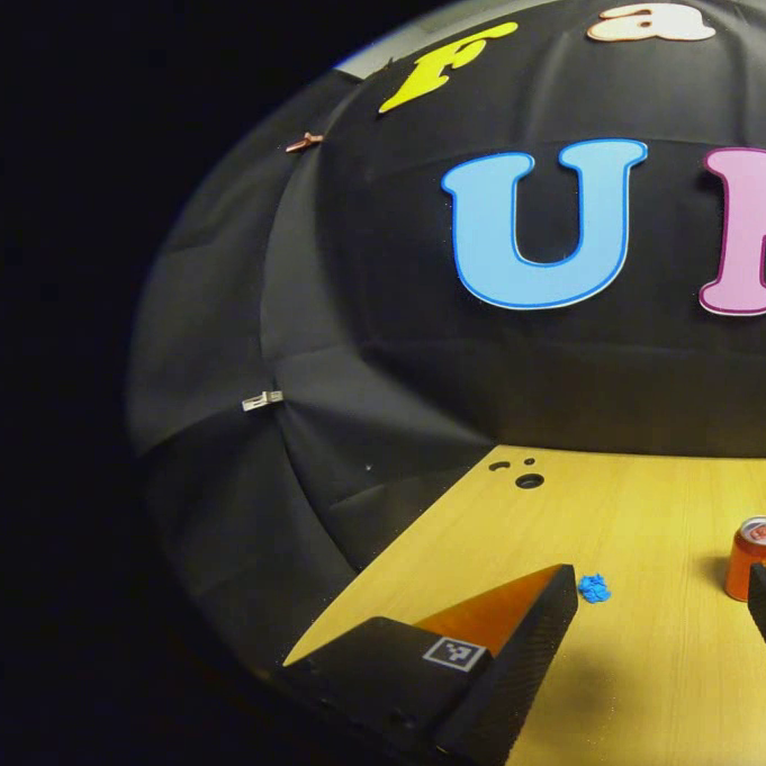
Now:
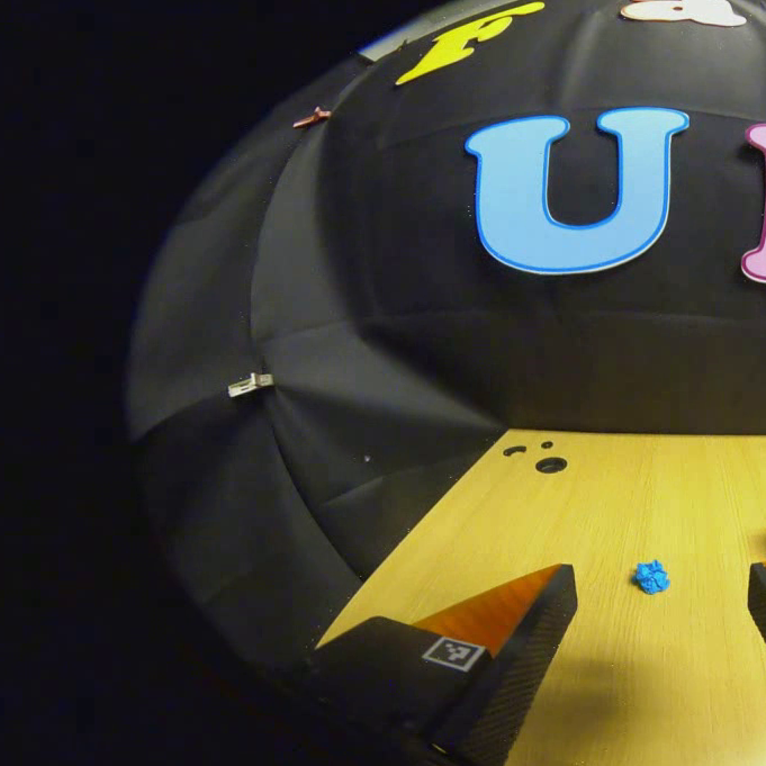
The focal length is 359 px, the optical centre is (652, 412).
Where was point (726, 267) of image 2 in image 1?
[687, 298]
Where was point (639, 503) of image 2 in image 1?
[598, 521]
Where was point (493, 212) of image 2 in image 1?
[468, 249]
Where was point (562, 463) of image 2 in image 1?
[540, 480]
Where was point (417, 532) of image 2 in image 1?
[406, 538]
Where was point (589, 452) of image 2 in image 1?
[566, 470]
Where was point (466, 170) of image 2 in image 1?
[443, 207]
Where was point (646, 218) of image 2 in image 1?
[606, 255]
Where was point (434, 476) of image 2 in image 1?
[429, 486]
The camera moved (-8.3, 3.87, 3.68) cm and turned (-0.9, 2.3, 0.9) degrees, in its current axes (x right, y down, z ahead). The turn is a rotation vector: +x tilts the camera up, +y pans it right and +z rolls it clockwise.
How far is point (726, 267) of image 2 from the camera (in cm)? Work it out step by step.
In image 1: (687, 298)
Lens distortion: too large to triangulate
Depth ≈ 48.6 cm
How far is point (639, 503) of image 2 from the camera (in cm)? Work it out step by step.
In image 1: (598, 521)
Lens distortion: too large to triangulate
Depth ≈ 49.1 cm
